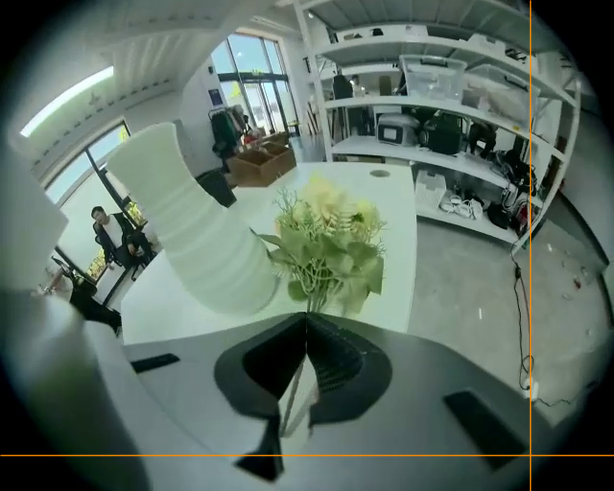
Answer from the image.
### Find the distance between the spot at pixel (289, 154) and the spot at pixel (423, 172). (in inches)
50.4

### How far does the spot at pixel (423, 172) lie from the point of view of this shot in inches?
40.3

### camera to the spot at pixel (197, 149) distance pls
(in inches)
91.6

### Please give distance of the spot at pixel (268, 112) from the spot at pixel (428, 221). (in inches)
212.7

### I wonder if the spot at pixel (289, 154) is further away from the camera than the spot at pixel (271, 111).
Nope.

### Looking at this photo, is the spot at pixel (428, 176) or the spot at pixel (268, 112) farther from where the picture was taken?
spot at pixel (268, 112)

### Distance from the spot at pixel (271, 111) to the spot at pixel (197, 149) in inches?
121.6

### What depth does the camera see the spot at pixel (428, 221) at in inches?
44.0

